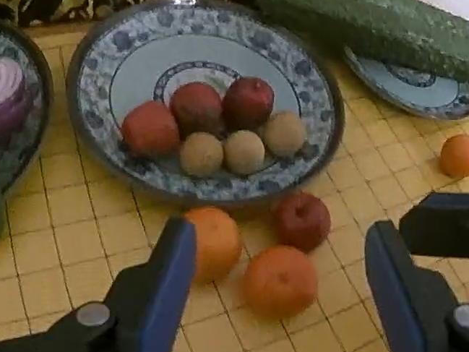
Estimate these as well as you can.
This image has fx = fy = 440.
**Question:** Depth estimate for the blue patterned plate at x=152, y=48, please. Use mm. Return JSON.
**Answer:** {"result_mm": 296}

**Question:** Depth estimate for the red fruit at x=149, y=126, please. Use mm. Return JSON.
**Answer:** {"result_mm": 223}

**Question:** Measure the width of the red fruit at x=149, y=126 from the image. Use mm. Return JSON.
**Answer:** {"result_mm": 28}

